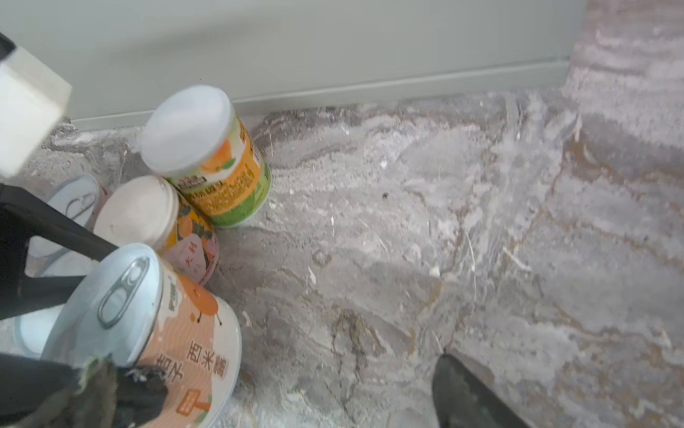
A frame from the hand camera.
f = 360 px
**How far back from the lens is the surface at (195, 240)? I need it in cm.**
25.0 cm

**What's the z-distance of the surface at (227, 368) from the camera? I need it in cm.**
17.5 cm

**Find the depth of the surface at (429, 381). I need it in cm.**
21.8 cm

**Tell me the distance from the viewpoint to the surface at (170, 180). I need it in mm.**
233 mm

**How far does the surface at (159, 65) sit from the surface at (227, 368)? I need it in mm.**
270 mm

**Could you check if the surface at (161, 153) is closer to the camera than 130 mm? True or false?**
false

